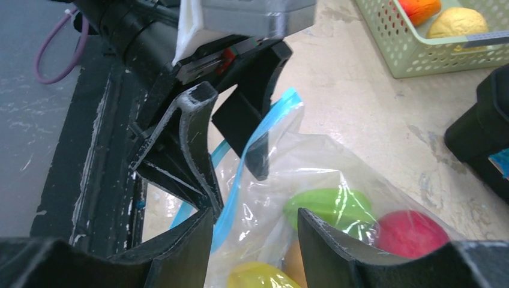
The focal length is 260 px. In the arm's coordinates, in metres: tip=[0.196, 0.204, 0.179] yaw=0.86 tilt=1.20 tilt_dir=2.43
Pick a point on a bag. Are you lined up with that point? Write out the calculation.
Bag: pixel (320, 179)
Where the gripper would land if it went straight down: (255, 244)
Error right in the picture: about 0.083 m
Error up in the picture: about 0.078 m
Picture right, in the arm's axes = (cos(yaw), sin(yaw)) = (cos(0.86), sin(0.86)) = (0.652, 0.758)
Picture up, in the arm's axes = (-sin(yaw), cos(yaw)) = (-0.758, 0.652)
Move = error right * picture right + error up * picture up = 0.083 * (0.652, 0.758) + 0.078 * (-0.758, 0.652) = (-0.005, 0.114) m
New position = tip + move = (0.196, 0.204) + (-0.005, 0.114) = (0.191, 0.318) m
Length of the move = sqrt((-0.005)^2 + 0.114^2) = 0.114 m
Lined up (within 0.02 m)? 0.114 >= 0.02, so no
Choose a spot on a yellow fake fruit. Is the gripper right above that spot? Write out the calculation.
Yellow fake fruit: pixel (460, 21)
Where the gripper would land if it went straight down: (255, 244)
Error right in the picture: about 0.296 m
Error up in the picture: about 0.293 m
Picture right, in the arm's axes = (cos(yaw), sin(yaw)) = (cos(0.86), sin(0.86)) = (0.652, 0.758)
Picture up, in the arm's axes = (-sin(yaw), cos(yaw)) = (-0.758, 0.652)
Move = error right * picture right + error up * picture up = 0.296 * (0.652, 0.758) + 0.293 * (-0.758, 0.652) = (-0.029, 0.415) m
New position = tip + move = (0.196, 0.204) + (-0.029, 0.415) = (0.167, 0.619) m
Length of the move = sqrt((-0.029)^2 + 0.415^2) = 0.416 m
Lined up (within 0.02 m)? 0.416 >= 0.02, so no
